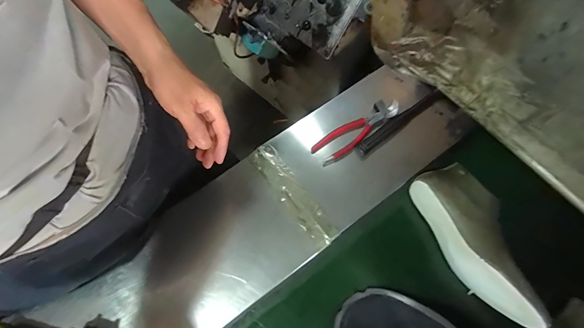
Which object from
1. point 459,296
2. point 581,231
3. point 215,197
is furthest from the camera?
point 215,197

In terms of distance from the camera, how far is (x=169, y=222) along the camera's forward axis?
66.3 centimetres

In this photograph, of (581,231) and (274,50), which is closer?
(581,231)

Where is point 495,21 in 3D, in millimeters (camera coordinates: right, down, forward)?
(107, -75, 165)

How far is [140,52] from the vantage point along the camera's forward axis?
36.9 cm

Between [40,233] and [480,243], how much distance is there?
1.877 feet

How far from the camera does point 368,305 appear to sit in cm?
52.0

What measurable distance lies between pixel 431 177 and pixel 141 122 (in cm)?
47.0

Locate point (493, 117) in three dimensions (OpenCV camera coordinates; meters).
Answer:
(0.131, -0.031, 0.206)

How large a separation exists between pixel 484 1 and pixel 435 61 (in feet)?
0.172

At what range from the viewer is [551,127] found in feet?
0.572

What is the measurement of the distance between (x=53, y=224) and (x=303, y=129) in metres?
0.454

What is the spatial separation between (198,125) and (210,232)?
1.102 ft

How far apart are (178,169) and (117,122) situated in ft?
0.730

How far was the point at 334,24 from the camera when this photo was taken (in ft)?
2.486

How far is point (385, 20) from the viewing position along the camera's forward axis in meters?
0.226

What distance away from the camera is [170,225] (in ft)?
2.168

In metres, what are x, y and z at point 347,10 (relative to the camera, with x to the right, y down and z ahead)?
(0.127, -0.354, 0.731)

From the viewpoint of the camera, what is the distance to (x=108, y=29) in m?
0.377

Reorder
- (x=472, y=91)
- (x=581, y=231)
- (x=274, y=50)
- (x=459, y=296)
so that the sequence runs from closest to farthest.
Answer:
(x=472, y=91) → (x=581, y=231) → (x=459, y=296) → (x=274, y=50)

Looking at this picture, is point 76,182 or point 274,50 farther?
point 274,50

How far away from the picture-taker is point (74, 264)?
0.434m

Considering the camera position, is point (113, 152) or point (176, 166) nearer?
point (113, 152)
